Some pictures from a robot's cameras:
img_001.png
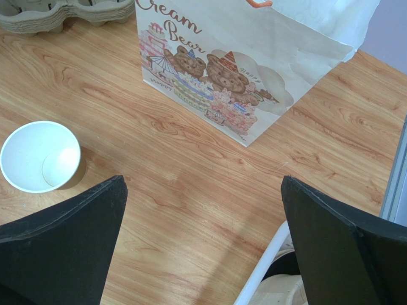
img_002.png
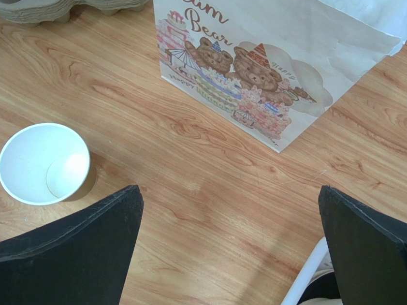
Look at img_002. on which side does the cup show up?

left

